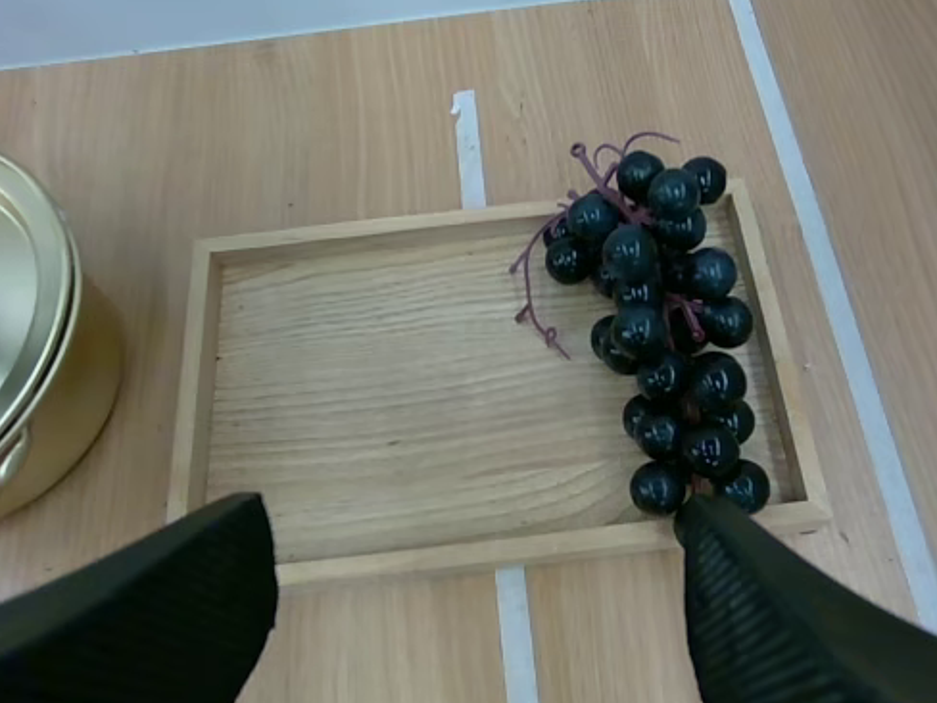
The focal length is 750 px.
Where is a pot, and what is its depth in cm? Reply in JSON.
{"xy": [29, 327], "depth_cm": 27.4}
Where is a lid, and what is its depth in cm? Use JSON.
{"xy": [8, 267], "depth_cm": 28.9}
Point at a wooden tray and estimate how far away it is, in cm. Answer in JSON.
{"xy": [367, 385], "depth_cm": 33.0}
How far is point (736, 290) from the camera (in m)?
0.34
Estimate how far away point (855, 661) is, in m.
0.07
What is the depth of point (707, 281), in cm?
28.9
